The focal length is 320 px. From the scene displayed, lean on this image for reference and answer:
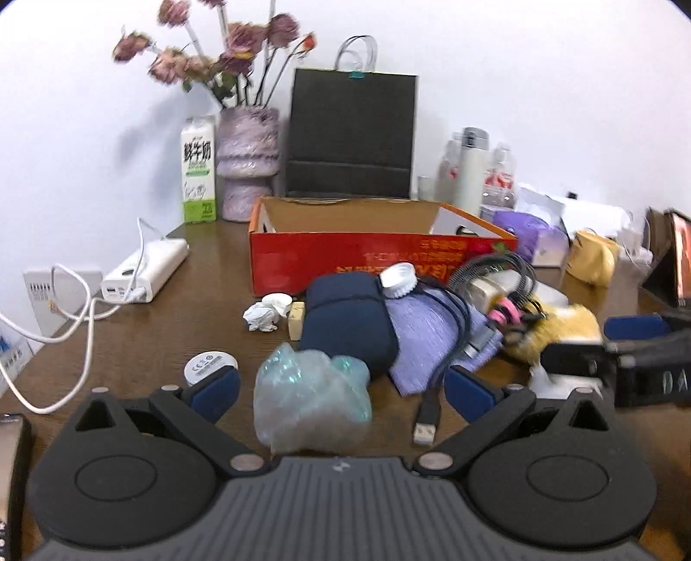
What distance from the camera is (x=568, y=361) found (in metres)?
0.147

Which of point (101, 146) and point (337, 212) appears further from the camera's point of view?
point (101, 146)

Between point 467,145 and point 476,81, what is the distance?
0.231 metres

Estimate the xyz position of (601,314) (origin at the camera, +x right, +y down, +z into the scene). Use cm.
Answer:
(35.3, 3.5, 33.3)

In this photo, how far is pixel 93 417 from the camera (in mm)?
66

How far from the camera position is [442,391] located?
0.213 metres

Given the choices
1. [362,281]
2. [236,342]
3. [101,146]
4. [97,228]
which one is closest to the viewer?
[236,342]

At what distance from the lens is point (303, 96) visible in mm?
539

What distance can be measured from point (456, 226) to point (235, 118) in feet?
1.483

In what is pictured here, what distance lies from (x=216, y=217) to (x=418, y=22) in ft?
2.179

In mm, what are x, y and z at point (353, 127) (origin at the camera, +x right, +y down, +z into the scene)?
(22, -314, 571)

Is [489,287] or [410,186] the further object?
[410,186]

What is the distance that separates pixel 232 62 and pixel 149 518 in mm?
589

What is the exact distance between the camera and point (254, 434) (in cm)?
17.3

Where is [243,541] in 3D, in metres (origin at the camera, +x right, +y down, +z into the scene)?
(-0.015, 0.039, 0.037)

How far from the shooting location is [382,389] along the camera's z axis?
216 millimetres

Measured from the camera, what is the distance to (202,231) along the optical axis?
564 millimetres

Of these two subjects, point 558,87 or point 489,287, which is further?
point 558,87

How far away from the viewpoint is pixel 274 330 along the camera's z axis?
0.909ft

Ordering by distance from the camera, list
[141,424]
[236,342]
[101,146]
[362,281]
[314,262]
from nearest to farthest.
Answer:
[141,424], [236,342], [362,281], [314,262], [101,146]

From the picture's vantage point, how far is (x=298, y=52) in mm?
422

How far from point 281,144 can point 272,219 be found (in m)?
0.215

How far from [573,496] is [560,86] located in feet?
3.366
